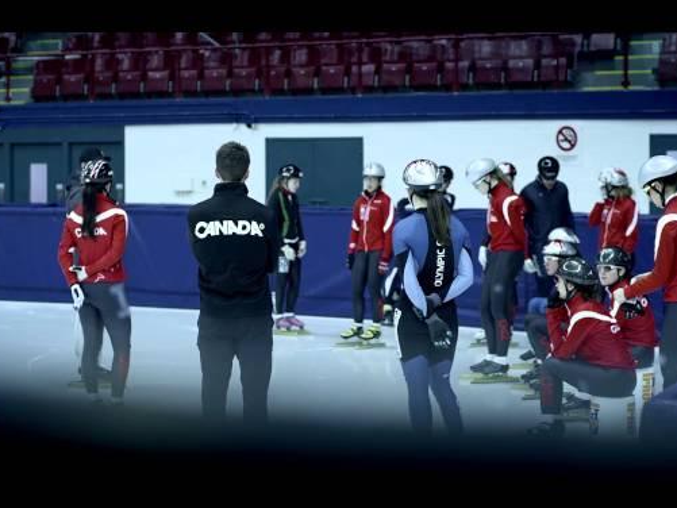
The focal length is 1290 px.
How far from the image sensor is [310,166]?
860 inches

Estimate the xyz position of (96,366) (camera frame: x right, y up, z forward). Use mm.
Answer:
(-1792, -837, 9624)

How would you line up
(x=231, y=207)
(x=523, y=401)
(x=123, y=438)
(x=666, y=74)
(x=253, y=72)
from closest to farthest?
(x=231, y=207), (x=123, y=438), (x=523, y=401), (x=666, y=74), (x=253, y=72)

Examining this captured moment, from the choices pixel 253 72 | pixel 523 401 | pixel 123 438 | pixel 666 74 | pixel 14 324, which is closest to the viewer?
pixel 123 438

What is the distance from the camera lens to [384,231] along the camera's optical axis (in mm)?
13537

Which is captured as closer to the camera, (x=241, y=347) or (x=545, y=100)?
(x=241, y=347)

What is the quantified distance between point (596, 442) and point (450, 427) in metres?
1.24

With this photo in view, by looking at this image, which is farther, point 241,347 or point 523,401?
point 523,401

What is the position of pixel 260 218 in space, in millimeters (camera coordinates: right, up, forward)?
(-413, 188, 6830)

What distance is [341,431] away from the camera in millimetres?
8430

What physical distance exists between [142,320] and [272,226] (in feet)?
29.1

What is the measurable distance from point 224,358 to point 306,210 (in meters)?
9.30

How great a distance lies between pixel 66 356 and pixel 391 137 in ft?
32.2

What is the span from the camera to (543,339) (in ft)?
30.9

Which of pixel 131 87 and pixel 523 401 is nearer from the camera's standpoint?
pixel 523 401

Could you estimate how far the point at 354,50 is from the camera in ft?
77.4

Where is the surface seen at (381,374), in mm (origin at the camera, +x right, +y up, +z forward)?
(376, -1053, 11236)

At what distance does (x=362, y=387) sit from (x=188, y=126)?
13.1 m

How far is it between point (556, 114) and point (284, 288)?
7.24 m

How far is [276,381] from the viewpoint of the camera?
10767 mm

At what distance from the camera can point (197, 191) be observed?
901 inches

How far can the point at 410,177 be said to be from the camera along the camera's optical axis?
285 inches

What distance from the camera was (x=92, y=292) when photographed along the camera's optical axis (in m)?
9.32
